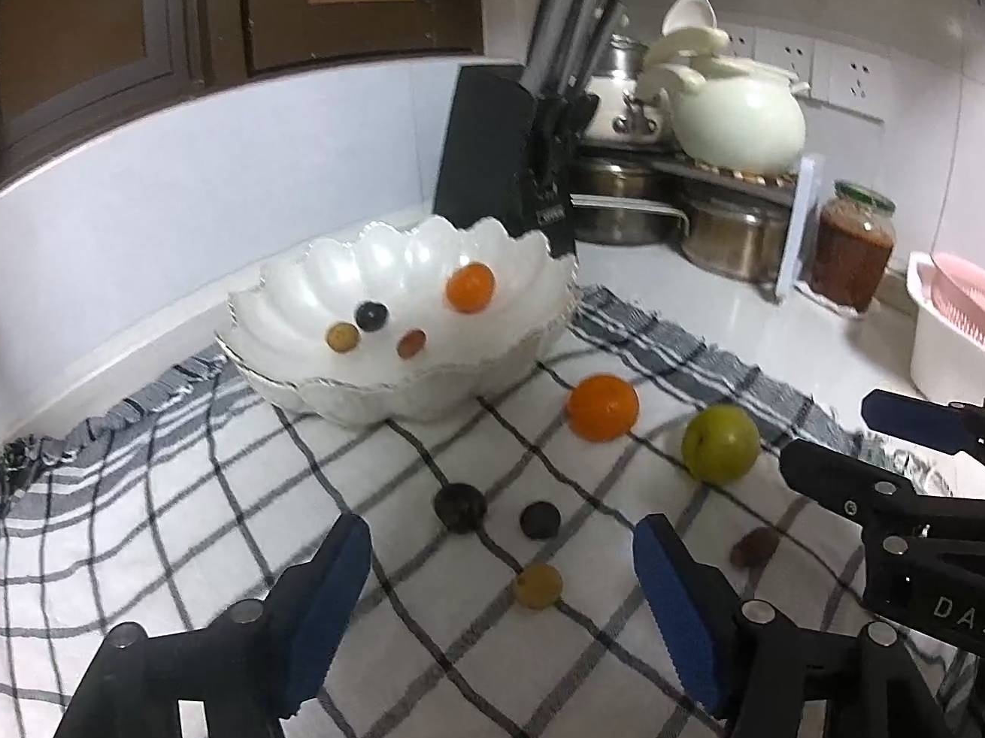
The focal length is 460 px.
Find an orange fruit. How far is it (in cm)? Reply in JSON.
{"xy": [604, 406], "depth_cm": 28.1}
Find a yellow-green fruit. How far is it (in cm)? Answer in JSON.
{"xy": [722, 444], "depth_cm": 24.0}
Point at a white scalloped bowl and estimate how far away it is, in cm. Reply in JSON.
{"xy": [274, 342], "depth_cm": 35.6}
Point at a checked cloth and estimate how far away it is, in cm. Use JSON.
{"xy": [475, 729], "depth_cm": 16.2}
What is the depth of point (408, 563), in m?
0.23
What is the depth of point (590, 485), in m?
0.27
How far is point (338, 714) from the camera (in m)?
0.16
